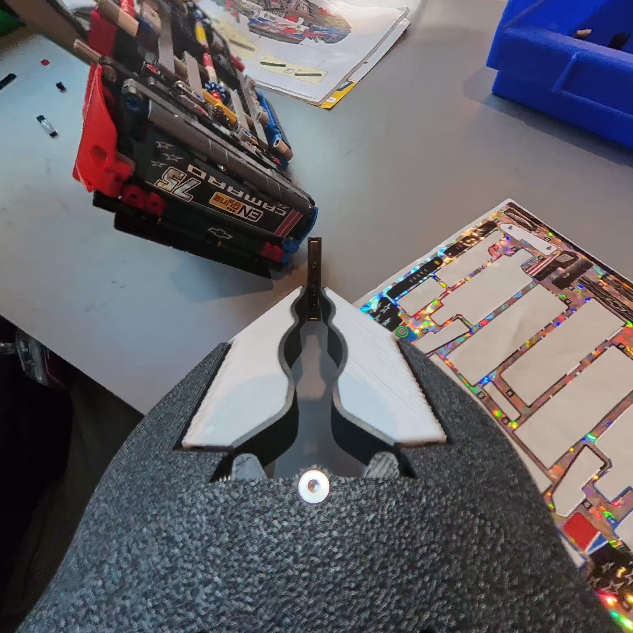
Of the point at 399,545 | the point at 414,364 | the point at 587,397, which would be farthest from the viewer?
the point at 587,397

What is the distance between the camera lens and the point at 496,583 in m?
0.040

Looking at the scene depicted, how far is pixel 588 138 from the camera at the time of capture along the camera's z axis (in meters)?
0.223

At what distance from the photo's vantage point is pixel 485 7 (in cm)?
32.1

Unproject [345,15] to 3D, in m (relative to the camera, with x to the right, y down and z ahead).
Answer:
(0.037, -0.385, 0.340)

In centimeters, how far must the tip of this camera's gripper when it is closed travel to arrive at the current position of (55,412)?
28.7

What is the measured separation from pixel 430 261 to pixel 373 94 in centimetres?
21.0

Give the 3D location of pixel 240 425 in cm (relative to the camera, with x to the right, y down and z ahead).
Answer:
(-1.9, 2.7, 6.7)

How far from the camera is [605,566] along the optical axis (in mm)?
119

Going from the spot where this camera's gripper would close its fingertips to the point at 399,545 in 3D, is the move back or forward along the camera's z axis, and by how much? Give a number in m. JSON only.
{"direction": "back", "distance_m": 0.109}

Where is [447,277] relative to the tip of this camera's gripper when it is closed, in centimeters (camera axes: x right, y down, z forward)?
(9.2, -1.3, 3.2)

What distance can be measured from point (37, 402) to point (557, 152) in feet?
1.650

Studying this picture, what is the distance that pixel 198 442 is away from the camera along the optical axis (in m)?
0.063

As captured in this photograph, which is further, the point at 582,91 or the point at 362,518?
the point at 582,91

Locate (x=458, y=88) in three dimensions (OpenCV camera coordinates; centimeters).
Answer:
(14.2, -22.8, 26.6)

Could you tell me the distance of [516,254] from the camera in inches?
7.35

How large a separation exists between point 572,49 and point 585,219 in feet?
0.396

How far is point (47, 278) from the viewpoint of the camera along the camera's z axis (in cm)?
22.1

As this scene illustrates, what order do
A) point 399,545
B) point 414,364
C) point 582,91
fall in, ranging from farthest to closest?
point 582,91 > point 414,364 > point 399,545

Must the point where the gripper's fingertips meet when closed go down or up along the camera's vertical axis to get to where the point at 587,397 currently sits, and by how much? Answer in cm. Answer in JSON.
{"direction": "down", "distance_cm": 5.9}

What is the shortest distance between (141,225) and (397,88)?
29.4 centimetres

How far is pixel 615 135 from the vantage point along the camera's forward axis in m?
0.209

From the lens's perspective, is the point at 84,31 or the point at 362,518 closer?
the point at 362,518

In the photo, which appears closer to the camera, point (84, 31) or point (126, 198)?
point (126, 198)

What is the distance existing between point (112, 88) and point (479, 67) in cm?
34.8

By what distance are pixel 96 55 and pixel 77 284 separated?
16.3 centimetres

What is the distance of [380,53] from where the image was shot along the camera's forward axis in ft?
0.991
